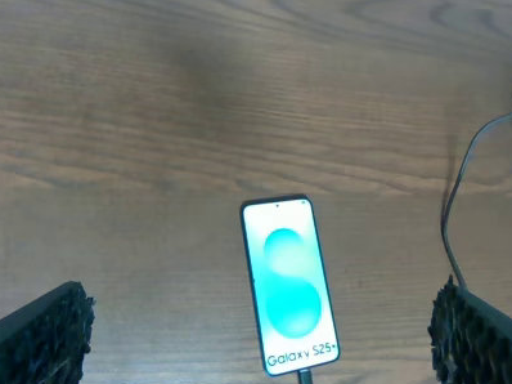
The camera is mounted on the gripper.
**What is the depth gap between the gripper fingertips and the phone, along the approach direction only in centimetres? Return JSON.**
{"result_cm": 24.4}

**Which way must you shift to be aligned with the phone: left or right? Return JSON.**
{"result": "right"}

